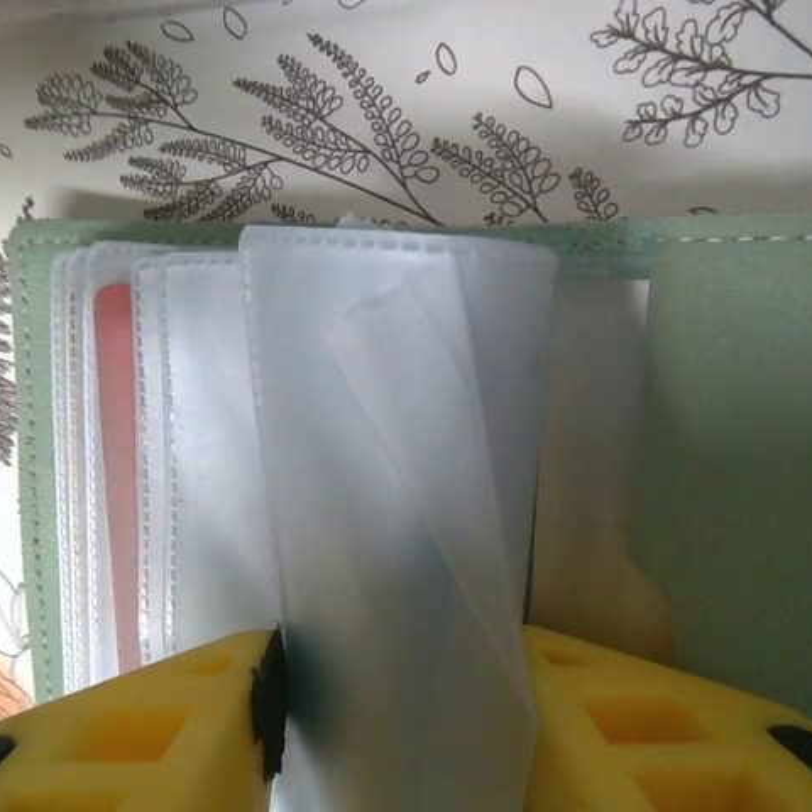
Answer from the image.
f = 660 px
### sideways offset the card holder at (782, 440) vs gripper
Right by 5.0 cm.

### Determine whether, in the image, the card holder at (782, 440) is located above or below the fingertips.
Above.

